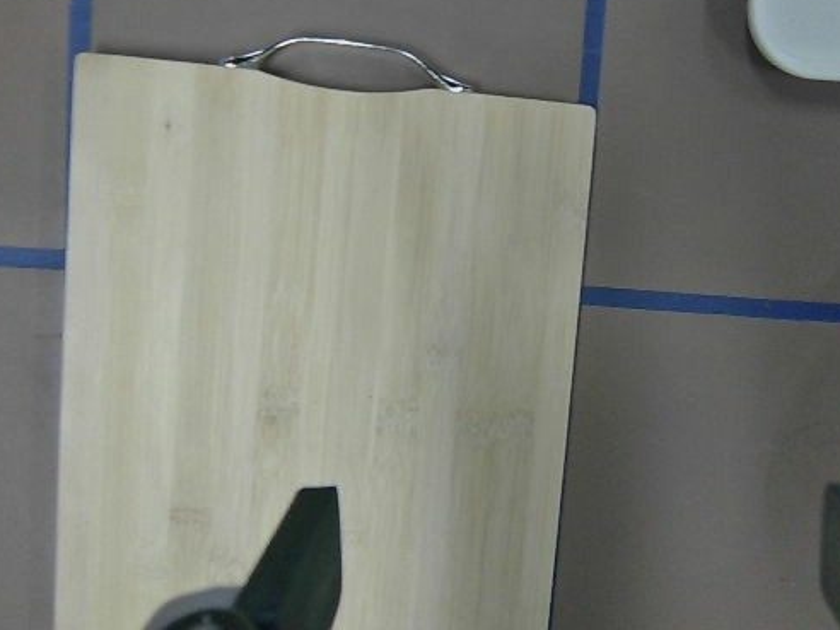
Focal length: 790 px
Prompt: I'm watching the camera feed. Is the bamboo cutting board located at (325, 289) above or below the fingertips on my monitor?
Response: In the camera image, the bamboo cutting board located at (325, 289) is above the fingertips.

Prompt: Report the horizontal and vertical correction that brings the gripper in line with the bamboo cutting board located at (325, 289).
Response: Shift it 105 millimeters left and 1 millimeter up.

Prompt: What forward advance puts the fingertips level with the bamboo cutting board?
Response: About 221 millimeters along the axis.

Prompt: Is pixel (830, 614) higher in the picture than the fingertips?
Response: No.

